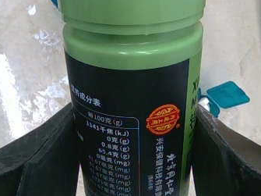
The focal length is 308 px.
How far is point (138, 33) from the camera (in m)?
0.09
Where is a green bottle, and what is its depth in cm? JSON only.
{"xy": [132, 91], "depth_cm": 9.5}
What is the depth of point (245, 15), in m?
0.34
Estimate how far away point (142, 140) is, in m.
0.10
